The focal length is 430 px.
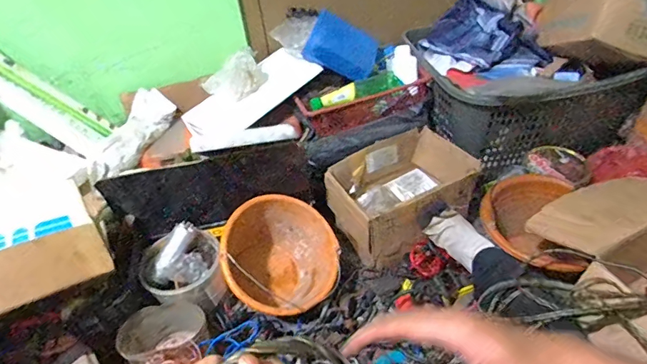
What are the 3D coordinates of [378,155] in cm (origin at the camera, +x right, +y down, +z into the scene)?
(13.3, -6.4, 105.5)

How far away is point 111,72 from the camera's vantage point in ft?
3.597

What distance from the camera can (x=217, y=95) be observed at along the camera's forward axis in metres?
1.036

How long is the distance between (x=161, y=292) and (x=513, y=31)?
104.0 cm

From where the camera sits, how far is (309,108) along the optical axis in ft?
3.412

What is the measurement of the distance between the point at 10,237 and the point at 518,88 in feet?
3.309

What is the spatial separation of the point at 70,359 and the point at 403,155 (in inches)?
32.83

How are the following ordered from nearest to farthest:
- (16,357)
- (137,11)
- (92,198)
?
1. (16,357)
2. (92,198)
3. (137,11)

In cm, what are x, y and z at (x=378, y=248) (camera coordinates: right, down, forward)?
(12.0, 14.5, 95.3)

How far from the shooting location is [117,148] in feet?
3.213

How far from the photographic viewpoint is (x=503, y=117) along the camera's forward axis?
1009mm

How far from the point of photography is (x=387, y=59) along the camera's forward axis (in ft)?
3.691

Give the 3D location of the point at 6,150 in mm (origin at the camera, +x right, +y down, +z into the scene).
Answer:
(-729, -73, 995)

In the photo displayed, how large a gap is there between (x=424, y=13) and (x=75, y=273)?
1.080 m

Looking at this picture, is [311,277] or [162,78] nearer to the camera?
[311,277]

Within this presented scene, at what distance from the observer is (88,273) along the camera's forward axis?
0.720 metres

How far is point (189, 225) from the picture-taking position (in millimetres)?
932

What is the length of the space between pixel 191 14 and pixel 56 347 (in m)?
0.792

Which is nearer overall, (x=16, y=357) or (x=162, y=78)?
(x=16, y=357)

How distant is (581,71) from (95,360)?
122.2 cm

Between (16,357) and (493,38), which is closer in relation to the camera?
(16,357)

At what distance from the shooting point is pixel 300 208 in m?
0.948

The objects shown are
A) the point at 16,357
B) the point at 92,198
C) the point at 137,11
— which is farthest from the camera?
the point at 137,11
